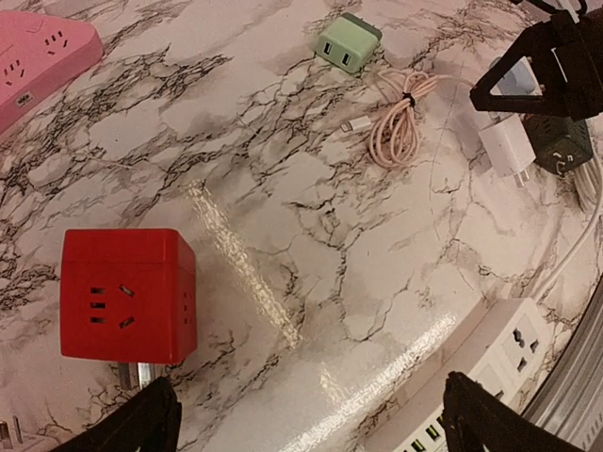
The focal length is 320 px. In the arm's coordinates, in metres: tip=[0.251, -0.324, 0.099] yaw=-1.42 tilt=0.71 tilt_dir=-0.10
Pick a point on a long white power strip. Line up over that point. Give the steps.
Long white power strip: pixel (503, 352)
Where the gripper would land: (278, 359)
Gap right in the image ~ 0.147 m
Gap up in the image ~ -0.007 m (measured parallel to the ground, though from here the point appears above the landing spot)
Image right, in the arm's axes = (cos(yaw), sin(yaw)) = (cos(-1.42), sin(-1.42)) = (0.150, -0.989)
Image up, in the arm's axes = (-sin(yaw), cos(yaw)) = (0.989, 0.150)
Move = gap right * image right + gap up * image up = 0.147 * (0.150, -0.989) + (-0.007) * (0.989, 0.150) = (0.015, -0.146) m
Target = tip + move = (0.251, -0.324) + (0.015, -0.146) = (0.266, -0.470) m
Distance to move = sqrt(0.015**2 + (-0.146)**2) = 0.147 m
Lined up to begin with (within 0.02 m)? 0.147 >= 0.02, so no
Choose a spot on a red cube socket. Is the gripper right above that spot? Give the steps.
Red cube socket: pixel (128, 311)
Where the gripper would land: (278, 359)
Gap right in the image ~ -0.071 m
Gap up in the image ~ 0.027 m
Image right, in the arm's axes = (cos(yaw), sin(yaw)) = (cos(-1.42), sin(-1.42)) = (0.150, -0.989)
Image up, in the arm's axes = (-sin(yaw), cos(yaw)) = (0.989, 0.150)
Move = gap right * image right + gap up * image up = -0.071 * (0.150, -0.989) + 0.027 * (0.989, 0.150) = (0.016, 0.074) m
Target = tip + move = (0.251, -0.324) + (0.016, 0.074) = (0.267, -0.250) m
Distance to move = sqrt(0.016**2 + 0.074**2) = 0.076 m
Lined up (within 0.02 m)? 0.076 >= 0.02, so no
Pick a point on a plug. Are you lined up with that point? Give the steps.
Plug: pixel (350, 40)
Where the gripper would land: (278, 359)
Gap right in the image ~ 0.049 m
Gap up in the image ~ 0.232 m
Image right, in the arm's axes = (cos(yaw), sin(yaw)) = (cos(-1.42), sin(-1.42)) = (0.150, -0.989)
Image up, in the arm's axes = (-sin(yaw), cos(yaw)) = (0.989, 0.150)
Move = gap right * image right + gap up * image up = 0.049 * (0.150, -0.989) + 0.232 * (0.989, 0.150) = (0.237, -0.014) m
Target = tip + move = (0.251, -0.324) + (0.237, -0.014) = (0.488, -0.338) m
Distance to move = sqrt(0.237**2 + (-0.014)**2) = 0.237 m
Lined up (within 0.02 m)? 0.237 >= 0.02, so no
